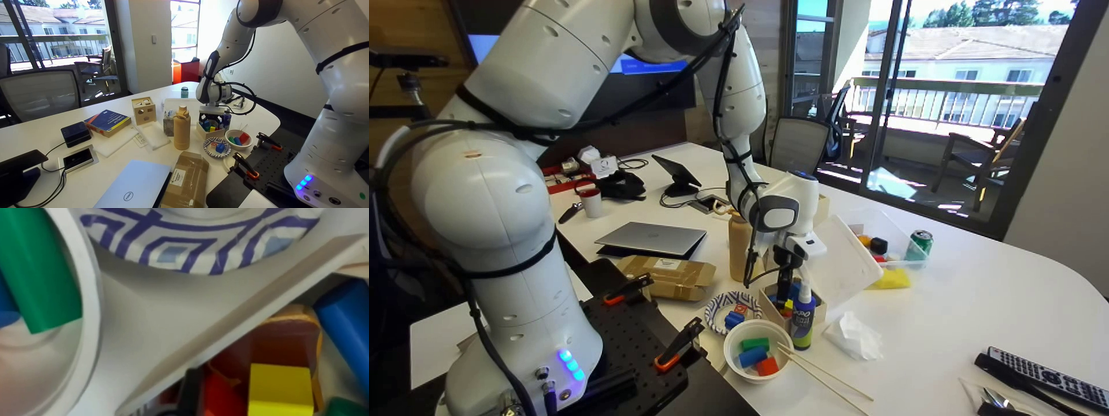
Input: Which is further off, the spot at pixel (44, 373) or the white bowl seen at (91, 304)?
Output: the spot at pixel (44, 373)
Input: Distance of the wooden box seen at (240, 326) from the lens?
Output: ~151 mm
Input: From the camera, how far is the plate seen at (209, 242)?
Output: ~184 mm
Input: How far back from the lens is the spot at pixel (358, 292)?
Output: ~174 mm
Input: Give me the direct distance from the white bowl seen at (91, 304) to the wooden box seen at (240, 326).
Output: ~63 mm
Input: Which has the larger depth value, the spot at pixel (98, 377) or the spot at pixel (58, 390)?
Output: the spot at pixel (98, 377)
